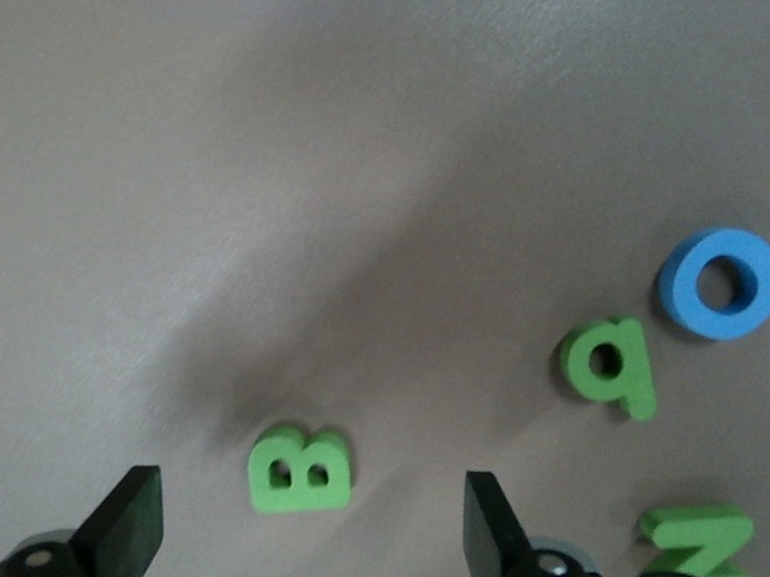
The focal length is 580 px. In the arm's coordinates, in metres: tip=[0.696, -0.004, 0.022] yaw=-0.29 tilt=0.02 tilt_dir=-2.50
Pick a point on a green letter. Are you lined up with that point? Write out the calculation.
Green letter: pixel (292, 477)
Where the gripper would land: (316, 478)
Error right in the picture ≈ -0.009 m
Error up in the picture ≈ 0.001 m
Picture right, in the arm's axes = (cos(yaw), sin(yaw)) = (cos(-0.29), sin(-0.29)) = (0.958, -0.286)
Picture up, in the arm's axes = (-sin(yaw), cos(yaw)) = (0.286, 0.958)
Move = error right × picture right + error up × picture up = -0.009 × (0.958, -0.286) + 0.001 × (0.286, 0.958) = (-0.008, 0.004) m
Target = tip + move = (0.696, -0.004) + (-0.008, 0.004) = (0.688, 0.000) m
Distance to move = √((-0.008)² + 0.004²) = 0.009 m
Lined up (within 0.02 m)? 0.009 < 0.02, so yes
